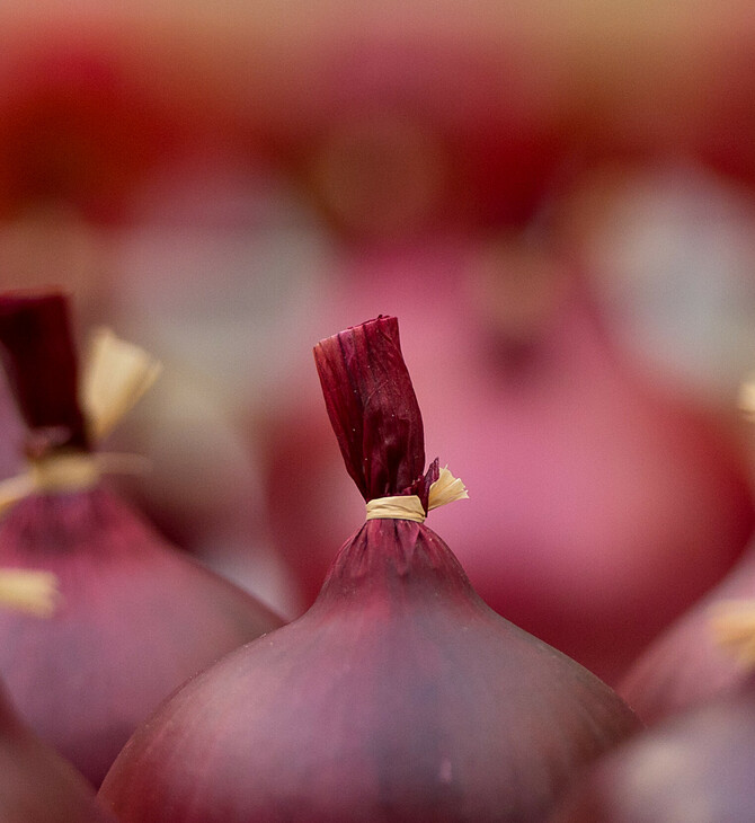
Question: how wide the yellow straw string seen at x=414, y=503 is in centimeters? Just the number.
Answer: 0.4

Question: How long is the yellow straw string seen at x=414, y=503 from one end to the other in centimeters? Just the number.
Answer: 1.5

